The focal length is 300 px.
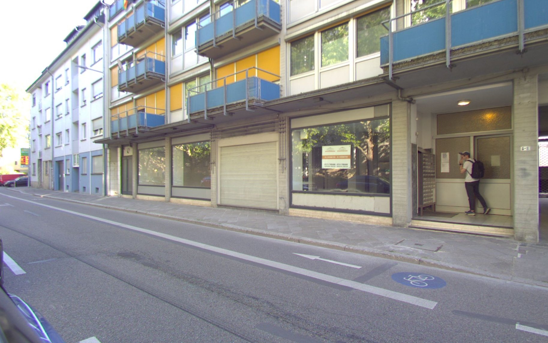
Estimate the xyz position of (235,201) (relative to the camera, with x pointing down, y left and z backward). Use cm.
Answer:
(119, 160, -1230)

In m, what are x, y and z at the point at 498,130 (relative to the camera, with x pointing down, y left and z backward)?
(-1.12, -6.37, -8.47)

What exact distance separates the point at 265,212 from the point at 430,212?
549 cm

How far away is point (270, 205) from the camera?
1107cm

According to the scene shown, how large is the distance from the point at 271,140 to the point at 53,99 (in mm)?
31499

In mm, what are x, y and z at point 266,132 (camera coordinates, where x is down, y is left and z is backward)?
(-1440, 273, -11215)

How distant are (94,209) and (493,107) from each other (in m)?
17.0

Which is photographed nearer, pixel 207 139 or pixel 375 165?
pixel 207 139

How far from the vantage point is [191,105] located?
11877 mm

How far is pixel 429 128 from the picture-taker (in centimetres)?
950

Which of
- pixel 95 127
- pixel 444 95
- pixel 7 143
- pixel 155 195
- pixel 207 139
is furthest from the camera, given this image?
pixel 7 143

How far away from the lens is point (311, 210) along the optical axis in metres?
9.81

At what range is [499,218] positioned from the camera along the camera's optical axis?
8.51 m

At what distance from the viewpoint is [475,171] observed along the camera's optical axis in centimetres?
842

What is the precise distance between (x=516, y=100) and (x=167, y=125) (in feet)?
42.0

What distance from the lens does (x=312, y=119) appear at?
981 cm

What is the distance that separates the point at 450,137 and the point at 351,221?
406 centimetres

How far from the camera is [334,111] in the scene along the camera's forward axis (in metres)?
9.28

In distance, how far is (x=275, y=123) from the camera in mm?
10868

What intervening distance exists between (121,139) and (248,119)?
33.3 ft

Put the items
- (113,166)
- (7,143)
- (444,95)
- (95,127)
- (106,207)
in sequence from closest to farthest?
(444,95)
(106,207)
(113,166)
(95,127)
(7,143)

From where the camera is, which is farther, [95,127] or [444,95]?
[95,127]
